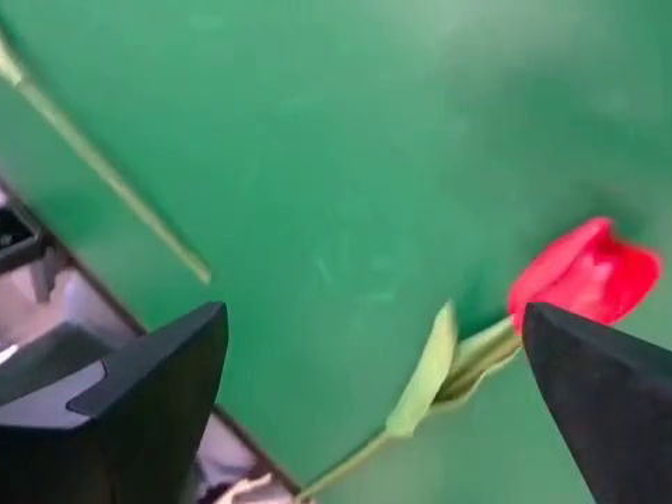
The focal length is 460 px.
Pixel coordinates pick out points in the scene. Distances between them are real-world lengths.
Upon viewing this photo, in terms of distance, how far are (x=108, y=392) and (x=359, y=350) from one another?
0.199 m

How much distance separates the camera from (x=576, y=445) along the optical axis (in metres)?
0.087

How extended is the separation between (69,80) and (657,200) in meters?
0.340

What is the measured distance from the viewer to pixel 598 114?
0.148 metres

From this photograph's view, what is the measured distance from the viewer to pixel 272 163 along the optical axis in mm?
235

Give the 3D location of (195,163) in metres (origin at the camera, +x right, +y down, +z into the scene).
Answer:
(-0.082, -0.052, 0.267)

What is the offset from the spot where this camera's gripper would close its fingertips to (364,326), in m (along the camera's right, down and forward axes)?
(0.003, 0.023, 0.137)

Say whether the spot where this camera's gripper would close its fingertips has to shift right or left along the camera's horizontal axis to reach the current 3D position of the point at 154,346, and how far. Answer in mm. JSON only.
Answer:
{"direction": "left", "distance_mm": 44}

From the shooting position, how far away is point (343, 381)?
273 millimetres

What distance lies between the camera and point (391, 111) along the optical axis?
0.187 metres

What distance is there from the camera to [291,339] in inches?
11.15

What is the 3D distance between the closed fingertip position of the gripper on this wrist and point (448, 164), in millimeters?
97

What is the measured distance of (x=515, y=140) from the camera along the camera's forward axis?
0.166 meters

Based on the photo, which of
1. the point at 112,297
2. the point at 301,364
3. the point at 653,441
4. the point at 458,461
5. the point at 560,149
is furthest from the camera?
the point at 112,297

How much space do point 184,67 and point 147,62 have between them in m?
0.030

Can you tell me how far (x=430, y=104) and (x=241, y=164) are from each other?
113mm

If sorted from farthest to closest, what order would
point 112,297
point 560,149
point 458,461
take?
point 112,297 → point 458,461 → point 560,149

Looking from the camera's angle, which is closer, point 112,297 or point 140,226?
point 140,226

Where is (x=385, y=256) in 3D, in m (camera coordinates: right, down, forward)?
(0.024, 0.002, 0.219)

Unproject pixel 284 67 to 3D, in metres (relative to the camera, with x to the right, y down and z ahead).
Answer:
(-0.023, -0.084, 0.207)

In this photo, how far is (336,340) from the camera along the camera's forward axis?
262 millimetres

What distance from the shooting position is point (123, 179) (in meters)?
0.315

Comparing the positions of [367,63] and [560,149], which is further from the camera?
[367,63]

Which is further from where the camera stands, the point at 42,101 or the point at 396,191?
the point at 42,101

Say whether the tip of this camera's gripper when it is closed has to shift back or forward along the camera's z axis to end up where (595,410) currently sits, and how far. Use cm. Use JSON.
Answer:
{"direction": "back", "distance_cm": 2.9}

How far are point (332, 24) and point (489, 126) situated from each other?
7.7 cm

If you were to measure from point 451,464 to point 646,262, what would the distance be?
16.4 cm
